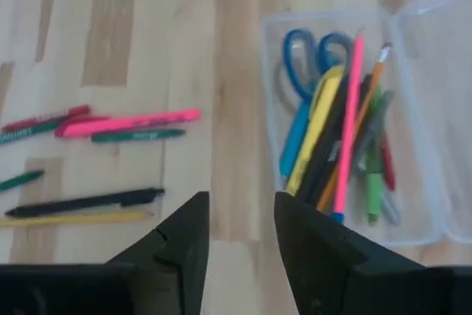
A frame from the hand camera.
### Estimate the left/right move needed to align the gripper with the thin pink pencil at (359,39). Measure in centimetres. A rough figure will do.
11 cm to the right.

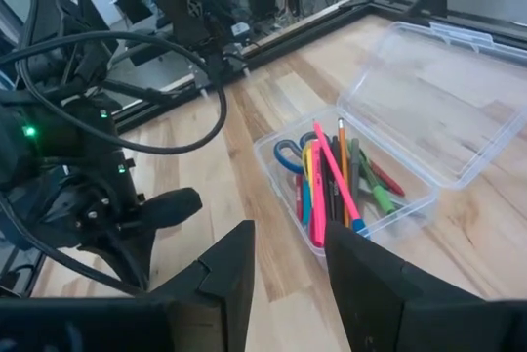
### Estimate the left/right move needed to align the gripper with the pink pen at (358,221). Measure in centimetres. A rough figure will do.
8 cm to the right.

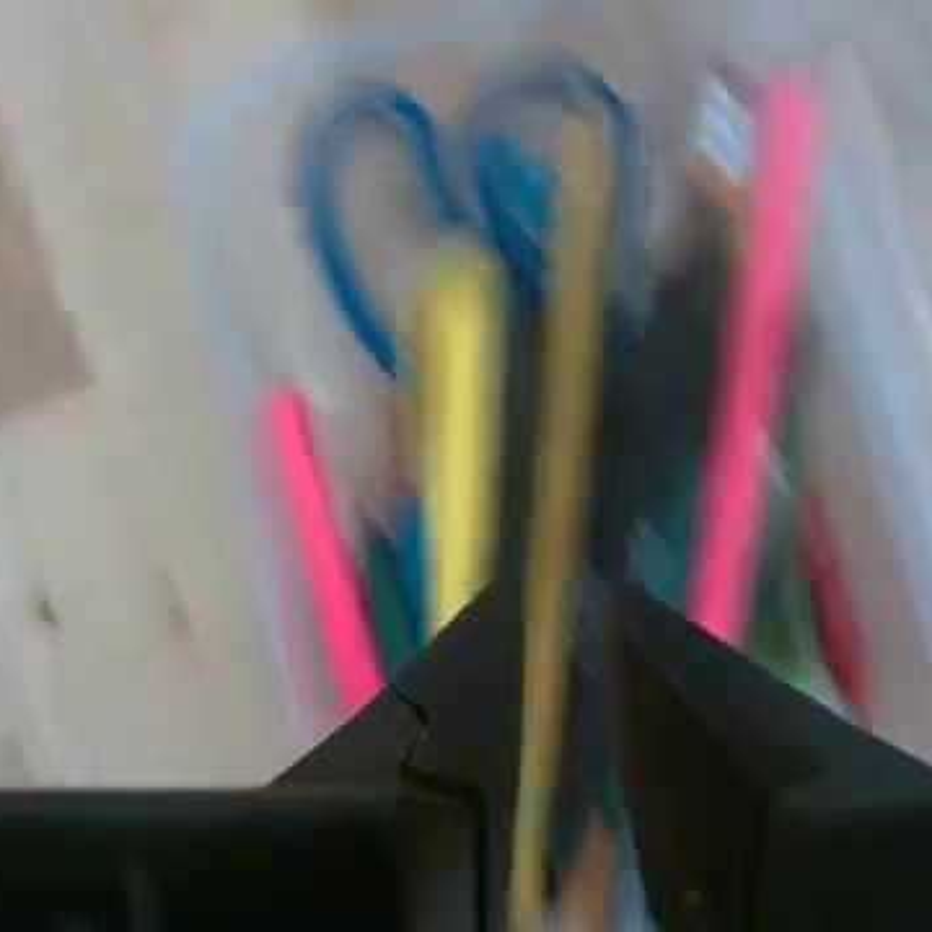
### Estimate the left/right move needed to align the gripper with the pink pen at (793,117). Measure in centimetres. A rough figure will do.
6 cm to the right.

